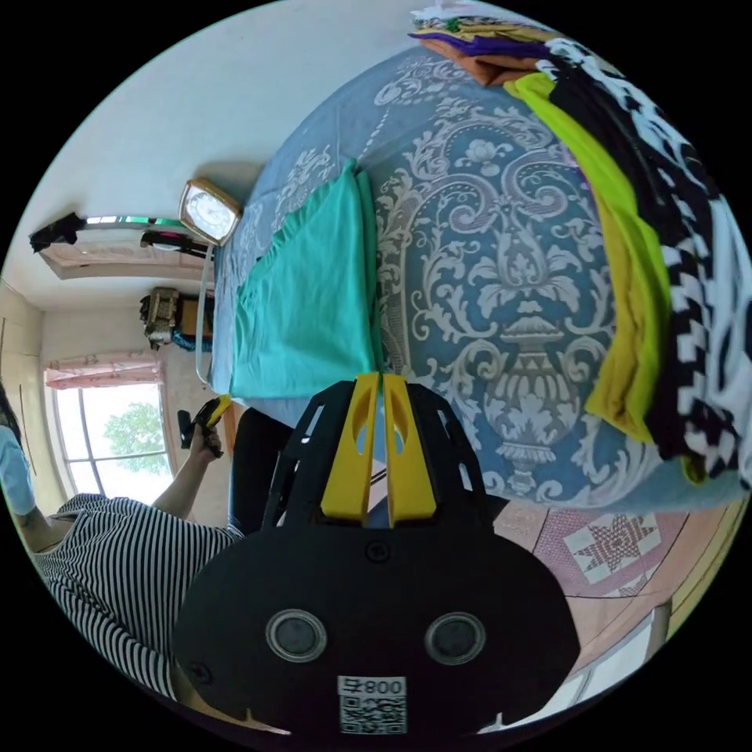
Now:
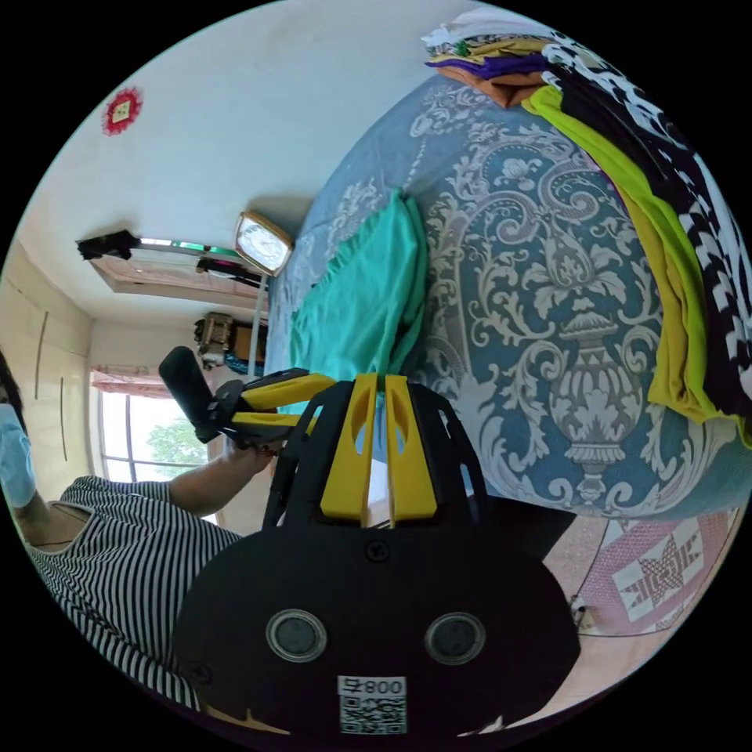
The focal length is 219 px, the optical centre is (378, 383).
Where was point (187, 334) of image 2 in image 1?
[133, 313]
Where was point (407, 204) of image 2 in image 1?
[358, 177]
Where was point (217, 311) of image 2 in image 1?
[162, 285]
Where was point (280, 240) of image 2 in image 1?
[228, 208]
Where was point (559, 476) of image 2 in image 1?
[491, 470]
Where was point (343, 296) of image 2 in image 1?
[287, 273]
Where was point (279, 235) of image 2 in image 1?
[227, 202]
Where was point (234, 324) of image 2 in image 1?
[180, 298]
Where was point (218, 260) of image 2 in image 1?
[163, 232]
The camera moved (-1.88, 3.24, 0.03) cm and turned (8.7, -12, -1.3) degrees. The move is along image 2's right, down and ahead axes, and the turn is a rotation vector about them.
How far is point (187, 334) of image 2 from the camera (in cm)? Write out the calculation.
In image 1: (133, 313)
Lens distortion: too large to triangulate
Depth by eye: about 301.4 cm
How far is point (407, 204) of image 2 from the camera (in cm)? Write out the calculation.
In image 1: (358, 177)
Lens distortion: too large to triangulate
Depth by eye: about 34.2 cm
